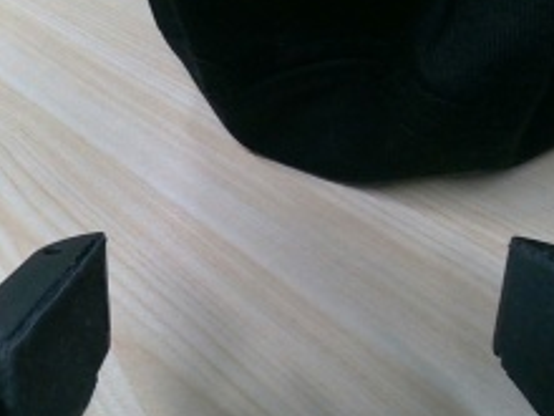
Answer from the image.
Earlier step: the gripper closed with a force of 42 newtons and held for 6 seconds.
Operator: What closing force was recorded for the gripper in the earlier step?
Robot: The recorded closing force was 42 newtons.
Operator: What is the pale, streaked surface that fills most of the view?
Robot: It is a light wooden surface with visible grain.
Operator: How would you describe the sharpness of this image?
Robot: Somewhat soft and grainy.
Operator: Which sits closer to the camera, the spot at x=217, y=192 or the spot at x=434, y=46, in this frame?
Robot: spot at x=434, y=46
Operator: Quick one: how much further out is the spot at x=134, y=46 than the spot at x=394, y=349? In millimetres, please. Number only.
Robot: 91
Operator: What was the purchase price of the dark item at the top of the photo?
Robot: The photo cannot show that.
